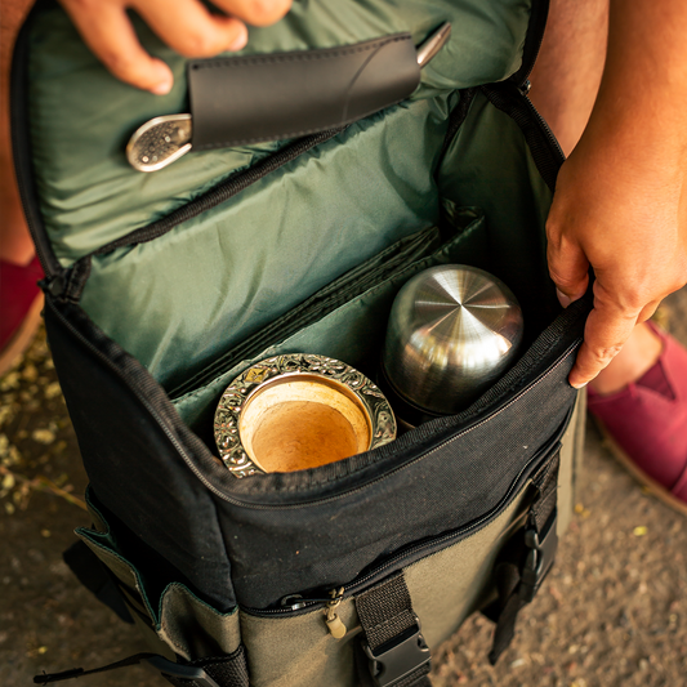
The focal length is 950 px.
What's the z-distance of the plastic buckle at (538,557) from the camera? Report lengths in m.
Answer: 0.545 meters
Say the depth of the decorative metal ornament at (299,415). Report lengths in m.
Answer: 0.560 meters
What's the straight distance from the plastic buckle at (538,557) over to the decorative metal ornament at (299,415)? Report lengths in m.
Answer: 0.160 meters
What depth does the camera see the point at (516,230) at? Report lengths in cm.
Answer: 58.9 centimeters
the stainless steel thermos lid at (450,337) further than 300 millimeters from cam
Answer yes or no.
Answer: Yes
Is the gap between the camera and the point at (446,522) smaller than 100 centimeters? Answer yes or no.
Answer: Yes
